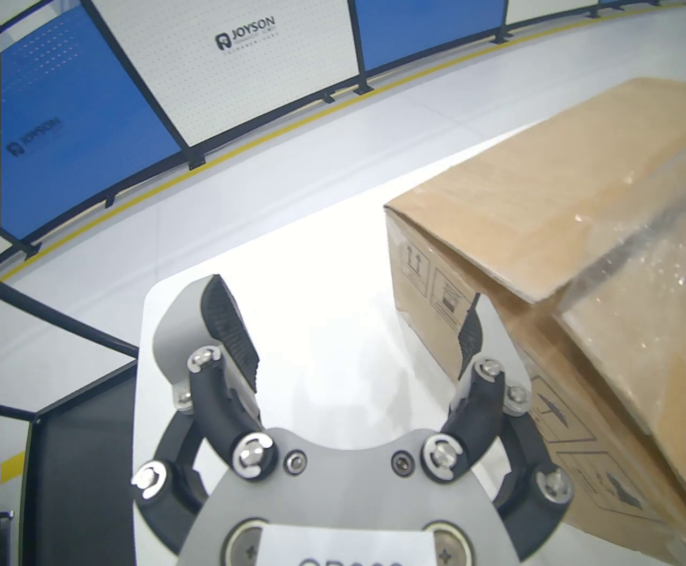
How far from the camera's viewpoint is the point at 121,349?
52.3 cm

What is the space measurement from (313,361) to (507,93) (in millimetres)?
2296

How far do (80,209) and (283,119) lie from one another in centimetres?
174.2

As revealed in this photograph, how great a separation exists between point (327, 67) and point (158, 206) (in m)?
1.634

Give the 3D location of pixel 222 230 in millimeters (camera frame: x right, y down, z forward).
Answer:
(-738, -302, 1459)

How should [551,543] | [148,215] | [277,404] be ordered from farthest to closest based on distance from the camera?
[148,215]
[277,404]
[551,543]

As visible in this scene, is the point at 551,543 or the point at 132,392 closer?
the point at 551,543

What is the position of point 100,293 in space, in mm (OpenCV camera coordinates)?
(-1405, 63, 1366)

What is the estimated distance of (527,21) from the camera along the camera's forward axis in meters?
2.222

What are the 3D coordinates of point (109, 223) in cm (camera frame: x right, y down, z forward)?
(-176.0, -43.2, 177.8)

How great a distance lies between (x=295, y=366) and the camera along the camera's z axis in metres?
0.302

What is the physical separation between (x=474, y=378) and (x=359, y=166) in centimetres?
163.7

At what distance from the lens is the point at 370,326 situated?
0.310 metres

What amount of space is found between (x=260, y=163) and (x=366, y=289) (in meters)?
1.816

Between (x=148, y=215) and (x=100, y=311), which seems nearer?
(x=100, y=311)

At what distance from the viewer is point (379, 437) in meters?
0.246

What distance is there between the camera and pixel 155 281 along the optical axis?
1334 mm

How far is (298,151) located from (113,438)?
1.797 meters

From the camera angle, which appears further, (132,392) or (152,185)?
(152,185)

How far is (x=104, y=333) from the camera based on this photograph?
1.618 feet

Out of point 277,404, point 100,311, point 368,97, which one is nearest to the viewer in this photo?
point 277,404

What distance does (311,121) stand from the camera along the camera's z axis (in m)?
1.993

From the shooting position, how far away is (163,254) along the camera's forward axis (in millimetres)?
1444
